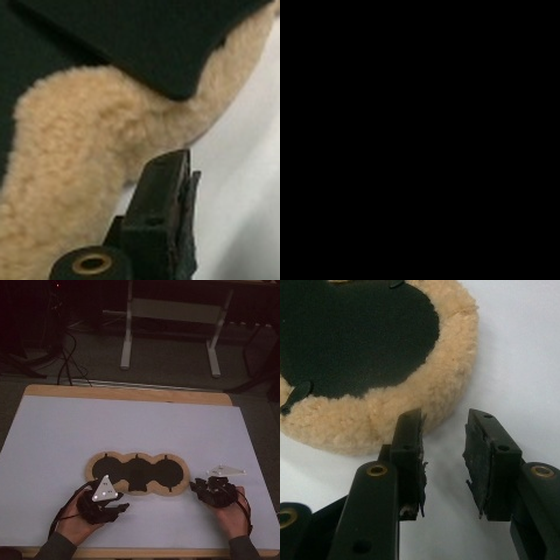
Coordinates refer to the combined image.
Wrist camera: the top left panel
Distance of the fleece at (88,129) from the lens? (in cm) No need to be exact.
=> 12 cm
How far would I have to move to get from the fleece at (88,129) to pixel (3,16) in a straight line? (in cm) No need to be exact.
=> 5 cm
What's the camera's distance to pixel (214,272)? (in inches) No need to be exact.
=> 5 in
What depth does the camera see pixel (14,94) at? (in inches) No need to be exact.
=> 5 in
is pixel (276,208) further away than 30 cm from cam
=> no
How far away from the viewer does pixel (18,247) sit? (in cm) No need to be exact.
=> 10 cm
